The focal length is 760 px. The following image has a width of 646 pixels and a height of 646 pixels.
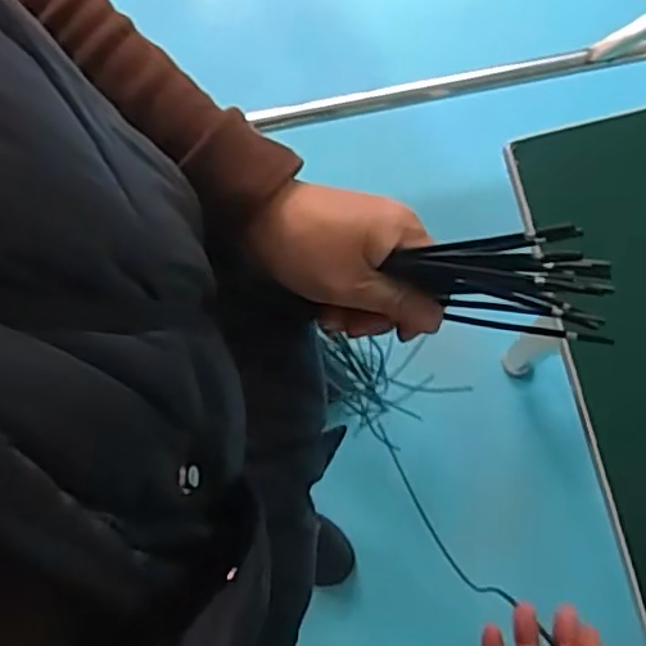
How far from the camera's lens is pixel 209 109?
36.2cm

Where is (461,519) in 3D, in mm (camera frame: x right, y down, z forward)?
(205, 285, 1112)

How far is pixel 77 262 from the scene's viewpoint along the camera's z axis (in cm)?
18.5

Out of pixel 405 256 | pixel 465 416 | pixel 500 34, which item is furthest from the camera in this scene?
pixel 500 34

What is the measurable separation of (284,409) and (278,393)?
0.036ft

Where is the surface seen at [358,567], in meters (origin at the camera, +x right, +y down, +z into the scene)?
(0.057, 0.363, 1.162)

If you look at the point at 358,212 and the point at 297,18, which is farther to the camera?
the point at 297,18

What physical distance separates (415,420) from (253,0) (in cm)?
84.2

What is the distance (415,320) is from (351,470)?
843 millimetres

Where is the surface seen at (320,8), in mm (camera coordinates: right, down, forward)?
(-4, -590, 1399)

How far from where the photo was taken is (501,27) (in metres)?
1.349

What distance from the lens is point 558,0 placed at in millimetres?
1338

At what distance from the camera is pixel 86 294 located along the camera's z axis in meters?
0.187

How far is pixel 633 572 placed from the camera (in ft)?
1.629

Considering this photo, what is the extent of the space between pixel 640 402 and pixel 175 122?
1.194ft

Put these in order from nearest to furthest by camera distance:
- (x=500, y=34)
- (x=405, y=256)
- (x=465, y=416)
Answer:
1. (x=405, y=256)
2. (x=465, y=416)
3. (x=500, y=34)

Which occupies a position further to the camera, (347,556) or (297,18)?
(297,18)

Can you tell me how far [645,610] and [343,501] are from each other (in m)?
0.732

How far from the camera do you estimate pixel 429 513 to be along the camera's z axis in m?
1.124

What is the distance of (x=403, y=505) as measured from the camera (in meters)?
1.148

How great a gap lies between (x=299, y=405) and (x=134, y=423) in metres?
0.239

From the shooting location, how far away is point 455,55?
1.345 m
